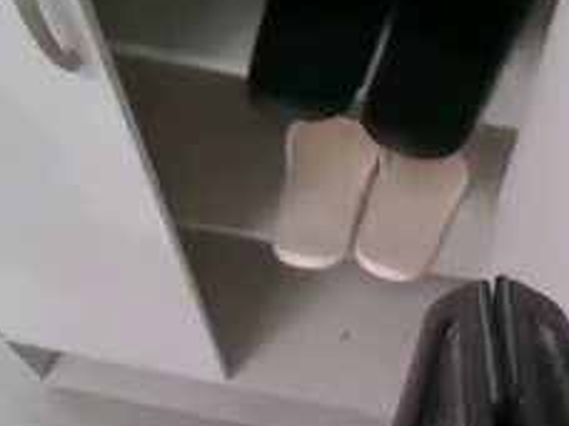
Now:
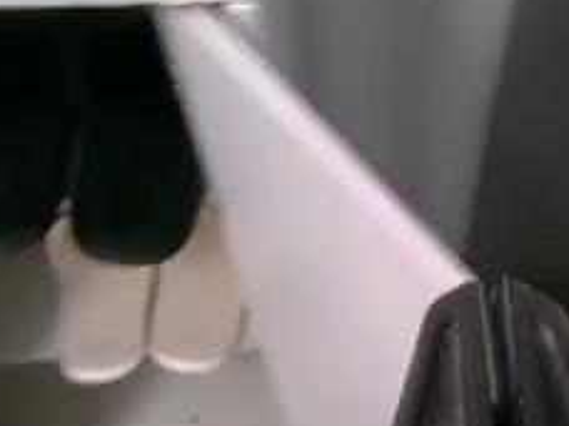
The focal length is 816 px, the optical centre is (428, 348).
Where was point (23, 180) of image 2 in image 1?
[333, 62]
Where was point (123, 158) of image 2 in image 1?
[421, 63]
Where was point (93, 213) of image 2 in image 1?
[386, 103]
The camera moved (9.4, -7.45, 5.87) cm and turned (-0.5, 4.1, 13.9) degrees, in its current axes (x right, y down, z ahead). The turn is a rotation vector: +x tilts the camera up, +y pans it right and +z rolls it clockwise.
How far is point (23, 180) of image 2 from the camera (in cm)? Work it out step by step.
In image 1: (333, 62)
Lens distortion: small
With the camera's turn undone = (333, 62) rotated by (0.5, -4.1, -13.9) degrees = (205, 89)
Parallax in x = 205 - 23 = 182 px
Pixels from centre = 205 - 428 = -223 px
Depth = (focal length * move right - pixels from centre * move ahead) / parallax = (816 * 9.4 - (-223) * 5.87) / 182 = (7670.4 - (-1309.01)) / 182 = 8979.41 / 182 = 49.3 cm
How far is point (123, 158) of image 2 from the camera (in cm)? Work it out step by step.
In image 1: (421, 63)
Lens distortion: small
With the camera's turn undone = (421, 63) rotated by (0.5, -4.1, -13.9) degrees = (293, 70)
Parallax in x = 293 - 123 = 170 px
Pixels from centre = 293 - 428 = -135 px
Depth = (focal length * move right - pixels from centre * move ahead) / parallax = (816 * 9.4 - (-135) * 5.87) / 170 = (7670.4 - (-792.45)) / 170 = 8462.85 / 170 = 49.8 cm
